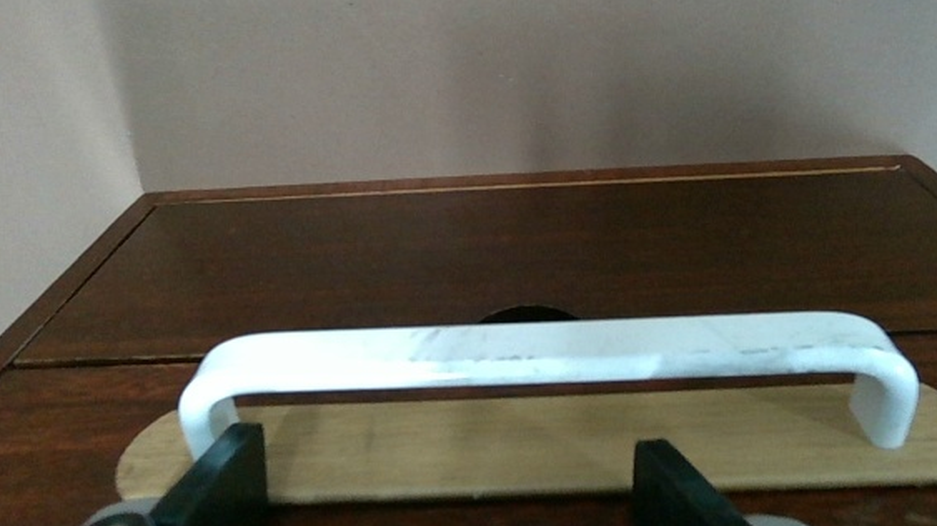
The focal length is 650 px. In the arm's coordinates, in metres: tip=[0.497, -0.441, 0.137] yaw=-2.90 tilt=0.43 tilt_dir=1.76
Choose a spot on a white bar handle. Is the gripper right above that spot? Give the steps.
White bar handle: pixel (550, 360)
Where the gripper would land: (455, 460)
Error right in the picture ≈ 0.023 m
Error up in the picture ≈ 0.042 m
Picture right, in the arm's axes = (cos(yaw), sin(yaw)) = (cos(-2.90), sin(-2.90)) = (-0.971, -0.239)
Picture up, in the arm's axes = (-sin(yaw), cos(yaw)) = (0.239, -0.971)
Move = error right × picture right + error up × picture up = 0.023 × (-0.971, -0.239) + 0.042 × (0.239, -0.971) = (-0.012, -0.046) m
Target = tip + move = (0.497, -0.441) + (-0.012, -0.046) = (0.485, -0.487) m
Length of the move = √((-0.012)² + (-0.046)²) = 0.048 m
Lined up (within 0.02 m)? 0.048 ≥ 0.02, so no
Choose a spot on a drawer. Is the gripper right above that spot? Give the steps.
Drawer: pixel (543, 436)
Where the gripper would land: (455, 460)
Error right in the picture ≈ 0.023 m
Error up in the picture ≈ 0.009 m
Picture right, in the arm's axes = (cos(yaw), sin(yaw)) = (cos(-2.90), sin(-2.90)) = (-0.971, -0.239)
Picture up, in the arm's axes = (-sin(yaw), cos(yaw)) = (0.239, -0.971)
Move = error right × picture right + error up × picture up = 0.023 × (-0.971, -0.239) + 0.009 × (0.239, -0.971) = (-0.020, -0.014) m
Target = tip + move = (0.497, -0.441) + (-0.020, -0.014) = (0.477, -0.455) m
Length of the move = √((-0.020)² + (-0.014)²) = 0.024 m
Lined up (within 0.02 m)? 0.024 ≥ 0.02, so no
